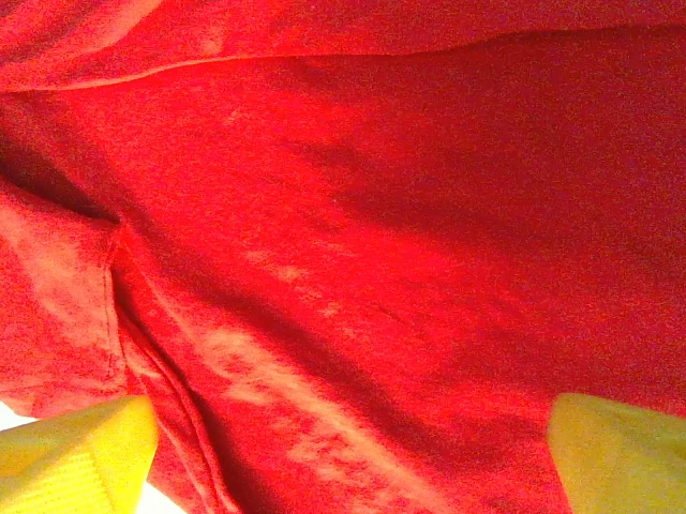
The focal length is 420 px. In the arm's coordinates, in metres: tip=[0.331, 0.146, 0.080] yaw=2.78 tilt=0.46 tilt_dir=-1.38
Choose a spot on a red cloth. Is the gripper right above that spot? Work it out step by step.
Red cloth: at (351, 262)
Going straight down, the gripper lands at: (394, 342)
Offset right in the picture ~ -0.016 m
Offset up in the picture ~ 0.029 m
Picture right, in the arm's axes = (cos(yaw), sin(yaw)) = (cos(2.78), sin(2.78)) = (-0.935, 0.354)
Picture up, in the arm's axes = (-sin(yaw), cos(yaw)) = (-0.354, -0.935)
Move = offset right * picture right + offset up * picture up = -0.016 * (-0.935, 0.354) + 0.029 * (-0.354, -0.935) = (0.005, -0.033) m
Goal = tip + move = (0.331, 0.146) + (0.005, -0.033) = (0.336, 0.113) m
Distance to move = sqrt(0.005**2 + (-0.033)**2) = 0.033 m
Lined up (within 0.02 m)? 0.033 >= 0.02, so no
